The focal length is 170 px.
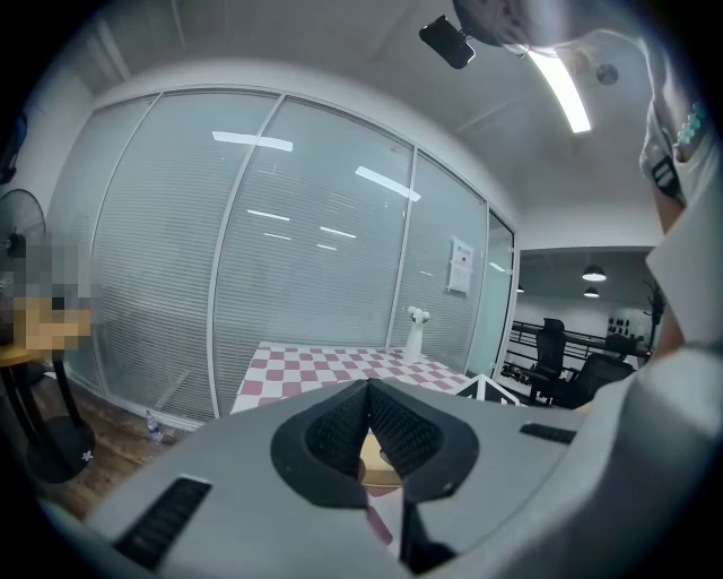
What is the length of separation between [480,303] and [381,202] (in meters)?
1.39

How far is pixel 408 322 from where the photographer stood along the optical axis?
1.21 m

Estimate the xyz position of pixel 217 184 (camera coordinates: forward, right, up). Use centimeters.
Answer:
(67.2, -80.0, 58.0)

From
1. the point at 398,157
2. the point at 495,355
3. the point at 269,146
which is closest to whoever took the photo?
the point at 269,146

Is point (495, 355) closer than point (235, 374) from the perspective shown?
No

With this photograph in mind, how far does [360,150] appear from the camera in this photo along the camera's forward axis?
38.42 inches

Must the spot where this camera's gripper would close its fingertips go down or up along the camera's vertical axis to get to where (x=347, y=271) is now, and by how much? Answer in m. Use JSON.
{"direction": "up", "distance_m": 0.166}

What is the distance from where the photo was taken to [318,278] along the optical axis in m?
0.94

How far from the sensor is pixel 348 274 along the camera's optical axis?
100.6 centimetres

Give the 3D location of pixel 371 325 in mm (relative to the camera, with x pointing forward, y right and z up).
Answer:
(1087, 46, -220)

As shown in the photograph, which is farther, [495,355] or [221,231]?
[495,355]

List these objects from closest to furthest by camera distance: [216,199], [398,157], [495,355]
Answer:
[216,199], [398,157], [495,355]

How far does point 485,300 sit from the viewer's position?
1667mm

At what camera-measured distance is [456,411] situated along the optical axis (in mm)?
63

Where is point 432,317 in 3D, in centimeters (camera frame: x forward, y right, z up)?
(130.2, 54.3, -21.0)

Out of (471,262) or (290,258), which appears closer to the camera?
(290,258)

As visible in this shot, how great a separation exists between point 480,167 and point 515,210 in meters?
0.99

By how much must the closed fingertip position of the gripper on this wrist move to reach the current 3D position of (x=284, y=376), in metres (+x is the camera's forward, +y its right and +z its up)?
(0.453, -0.304, -0.262)

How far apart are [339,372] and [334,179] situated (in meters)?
1.06

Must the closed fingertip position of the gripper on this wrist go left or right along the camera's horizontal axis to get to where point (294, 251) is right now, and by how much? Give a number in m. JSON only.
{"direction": "left", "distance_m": 0.386}

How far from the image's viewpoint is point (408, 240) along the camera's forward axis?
116.1 centimetres

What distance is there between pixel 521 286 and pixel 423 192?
4.46 m

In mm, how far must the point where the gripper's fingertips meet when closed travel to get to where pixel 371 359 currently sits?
839

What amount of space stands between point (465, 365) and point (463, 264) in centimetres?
105.7

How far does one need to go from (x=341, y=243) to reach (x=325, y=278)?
0.23 meters

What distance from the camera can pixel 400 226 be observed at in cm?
112.7

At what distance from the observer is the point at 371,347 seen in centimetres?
106.8
